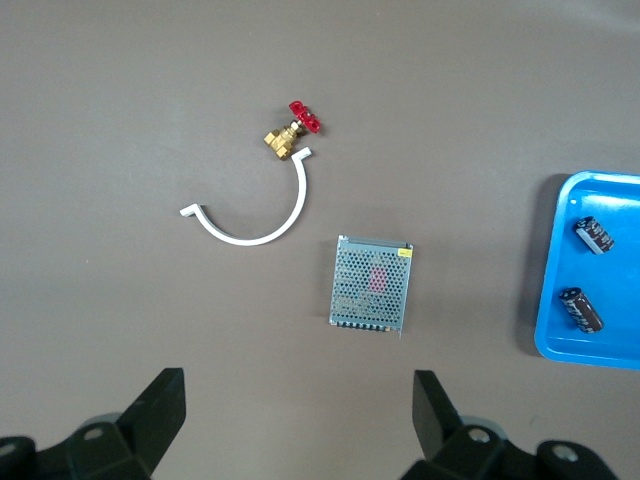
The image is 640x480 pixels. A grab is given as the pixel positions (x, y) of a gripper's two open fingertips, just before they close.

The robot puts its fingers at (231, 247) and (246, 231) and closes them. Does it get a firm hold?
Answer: Yes

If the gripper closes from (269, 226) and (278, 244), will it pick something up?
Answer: Yes

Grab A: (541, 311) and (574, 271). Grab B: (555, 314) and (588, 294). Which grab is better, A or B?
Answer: B

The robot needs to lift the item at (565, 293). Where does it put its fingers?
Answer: [[559, 284], [584, 334]]

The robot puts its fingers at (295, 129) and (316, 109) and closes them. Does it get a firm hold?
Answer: Yes

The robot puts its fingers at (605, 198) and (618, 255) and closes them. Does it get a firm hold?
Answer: No

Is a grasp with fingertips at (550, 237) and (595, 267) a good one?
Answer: No

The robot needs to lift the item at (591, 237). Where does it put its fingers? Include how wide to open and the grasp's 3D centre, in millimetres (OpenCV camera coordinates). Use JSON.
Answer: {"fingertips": [[568, 208], [601, 260]], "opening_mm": 88, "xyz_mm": [367, -14, 538]}

